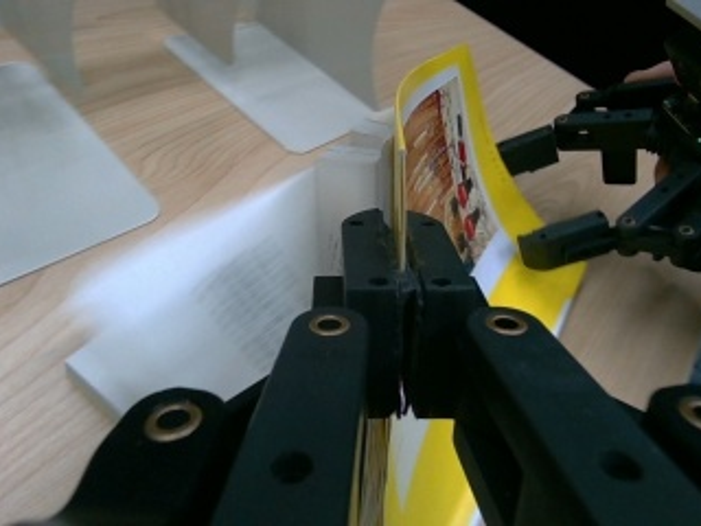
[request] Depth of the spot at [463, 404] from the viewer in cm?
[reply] 8.2 cm
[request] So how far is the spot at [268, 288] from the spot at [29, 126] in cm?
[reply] 15.0 cm
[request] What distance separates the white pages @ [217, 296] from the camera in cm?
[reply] 21.1 cm
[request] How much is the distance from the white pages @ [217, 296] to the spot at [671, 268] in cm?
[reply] 29.4 cm
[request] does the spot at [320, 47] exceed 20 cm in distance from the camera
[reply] Yes
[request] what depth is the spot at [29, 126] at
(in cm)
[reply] 24.1 cm
